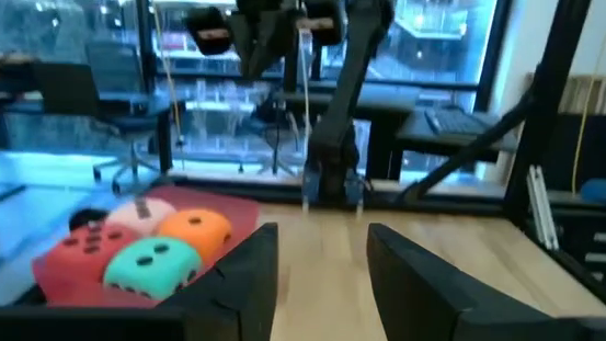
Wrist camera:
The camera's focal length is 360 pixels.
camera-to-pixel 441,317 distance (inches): 2.6
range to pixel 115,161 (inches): 110.8
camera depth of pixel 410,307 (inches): 3.0
